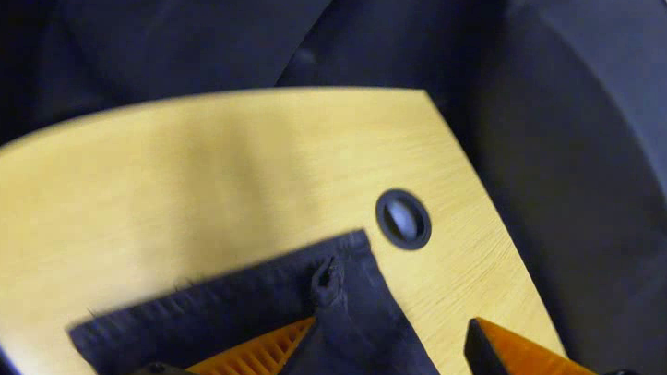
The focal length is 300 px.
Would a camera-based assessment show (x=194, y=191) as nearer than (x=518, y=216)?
Yes

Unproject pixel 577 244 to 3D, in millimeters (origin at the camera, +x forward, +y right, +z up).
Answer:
(266, 297, -77)

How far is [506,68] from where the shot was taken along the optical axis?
0.28 meters

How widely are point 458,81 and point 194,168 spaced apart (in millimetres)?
336

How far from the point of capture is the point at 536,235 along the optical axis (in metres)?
0.32

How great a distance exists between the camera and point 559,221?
284 mm

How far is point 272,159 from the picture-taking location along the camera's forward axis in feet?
0.83

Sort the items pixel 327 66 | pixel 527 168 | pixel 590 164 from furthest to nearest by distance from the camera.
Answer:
pixel 327 66, pixel 527 168, pixel 590 164

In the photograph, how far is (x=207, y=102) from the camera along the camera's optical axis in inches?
9.95

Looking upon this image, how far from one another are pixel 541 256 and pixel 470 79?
11.48 inches

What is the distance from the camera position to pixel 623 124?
0.618ft

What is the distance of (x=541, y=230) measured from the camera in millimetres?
308

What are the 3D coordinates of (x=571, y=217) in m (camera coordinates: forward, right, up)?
(0.268, 0.282, -0.037)

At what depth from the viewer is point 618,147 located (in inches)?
7.89

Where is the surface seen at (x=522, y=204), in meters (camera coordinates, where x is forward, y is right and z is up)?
(0.326, 0.244, -0.022)

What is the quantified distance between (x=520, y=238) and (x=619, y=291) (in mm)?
171

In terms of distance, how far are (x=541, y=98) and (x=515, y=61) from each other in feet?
0.20

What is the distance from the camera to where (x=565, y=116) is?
0.25m

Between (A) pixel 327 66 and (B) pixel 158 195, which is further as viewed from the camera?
(A) pixel 327 66

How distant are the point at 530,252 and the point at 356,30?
1.562ft

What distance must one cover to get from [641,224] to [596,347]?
26.1 centimetres

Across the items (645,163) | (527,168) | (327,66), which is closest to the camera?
(645,163)

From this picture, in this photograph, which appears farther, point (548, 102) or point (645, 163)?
point (548, 102)
